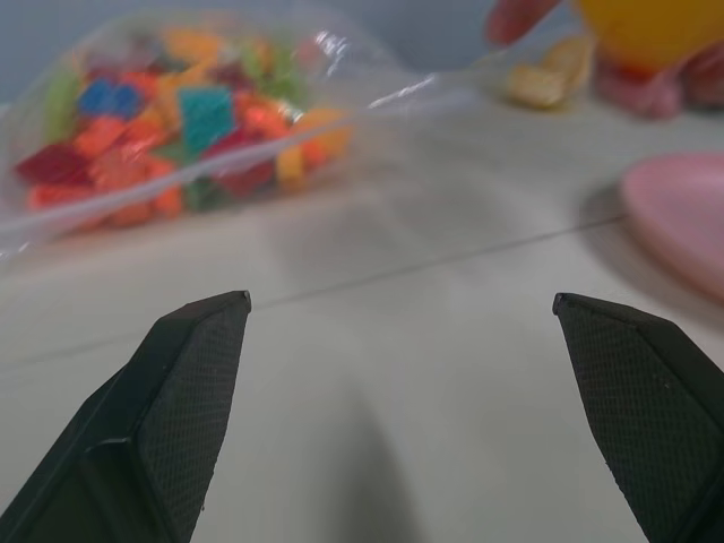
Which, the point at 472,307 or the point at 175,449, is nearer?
the point at 175,449

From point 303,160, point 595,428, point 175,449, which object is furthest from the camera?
point 303,160

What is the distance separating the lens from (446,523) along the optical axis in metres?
0.131

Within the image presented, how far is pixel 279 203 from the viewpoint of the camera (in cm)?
27.9

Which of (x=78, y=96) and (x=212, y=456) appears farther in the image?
(x=78, y=96)

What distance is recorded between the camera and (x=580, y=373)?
0.091m

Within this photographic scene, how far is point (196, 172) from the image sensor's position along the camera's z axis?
0.223 meters

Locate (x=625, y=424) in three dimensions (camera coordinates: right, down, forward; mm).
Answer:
(45, 26, 75)

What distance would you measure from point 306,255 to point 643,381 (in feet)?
0.605

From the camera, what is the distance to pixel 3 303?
19.9 cm

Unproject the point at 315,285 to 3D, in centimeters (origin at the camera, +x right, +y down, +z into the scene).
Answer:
(-2.3, 0.6, 21.7)

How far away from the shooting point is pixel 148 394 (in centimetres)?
6.1

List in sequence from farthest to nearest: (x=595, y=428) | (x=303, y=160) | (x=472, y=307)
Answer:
1. (x=303, y=160)
2. (x=472, y=307)
3. (x=595, y=428)

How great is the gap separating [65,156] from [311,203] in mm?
134

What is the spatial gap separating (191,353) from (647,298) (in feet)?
0.727

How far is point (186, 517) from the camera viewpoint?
0.066 metres

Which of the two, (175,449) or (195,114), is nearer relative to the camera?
(175,449)

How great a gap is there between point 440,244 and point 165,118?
163 millimetres

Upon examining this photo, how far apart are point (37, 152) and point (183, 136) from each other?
0.254 ft

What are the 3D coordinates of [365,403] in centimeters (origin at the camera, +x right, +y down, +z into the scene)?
(0.1, 4.8, 16.4)

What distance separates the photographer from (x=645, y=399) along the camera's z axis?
2.78 inches

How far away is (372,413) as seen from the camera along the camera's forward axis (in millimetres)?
161
